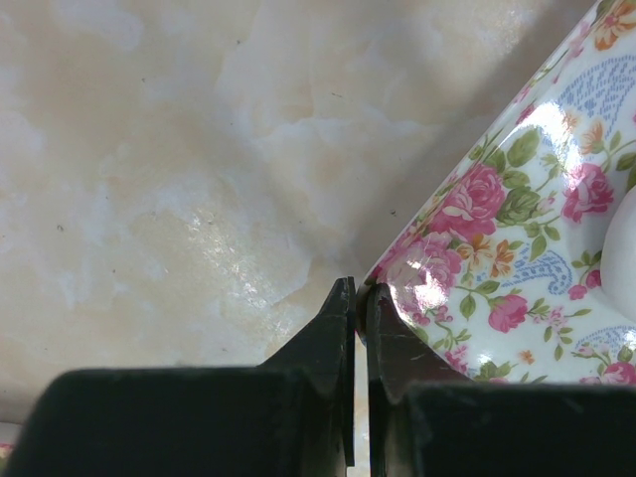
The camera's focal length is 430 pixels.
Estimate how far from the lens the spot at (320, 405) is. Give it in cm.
4.3 cm
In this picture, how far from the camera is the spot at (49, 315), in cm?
17.2 cm
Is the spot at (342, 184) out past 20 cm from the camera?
no
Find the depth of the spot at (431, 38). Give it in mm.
130 mm
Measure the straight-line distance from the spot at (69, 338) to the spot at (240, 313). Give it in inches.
2.7 in
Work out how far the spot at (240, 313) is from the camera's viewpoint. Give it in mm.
167 mm
